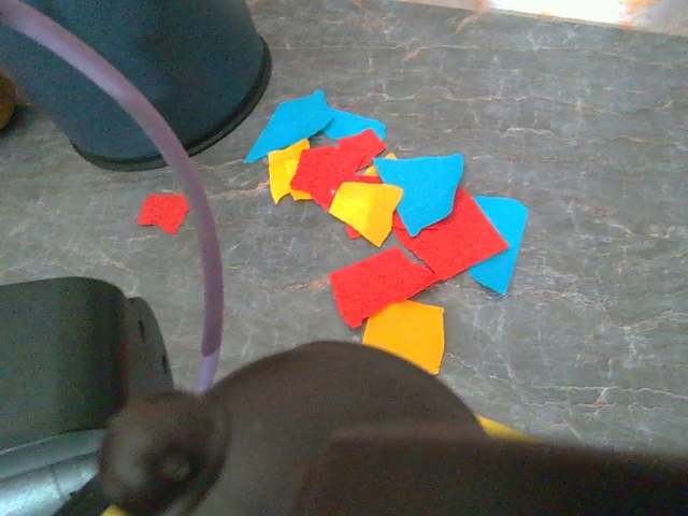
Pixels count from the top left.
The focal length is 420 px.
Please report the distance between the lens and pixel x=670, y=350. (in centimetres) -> The depth is 25.4 cm.
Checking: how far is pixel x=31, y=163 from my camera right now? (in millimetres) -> About 437 mm from the camera.
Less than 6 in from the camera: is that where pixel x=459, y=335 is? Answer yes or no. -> no
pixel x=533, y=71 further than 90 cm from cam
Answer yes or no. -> no
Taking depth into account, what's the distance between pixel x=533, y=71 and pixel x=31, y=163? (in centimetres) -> It's about 51.1 cm.
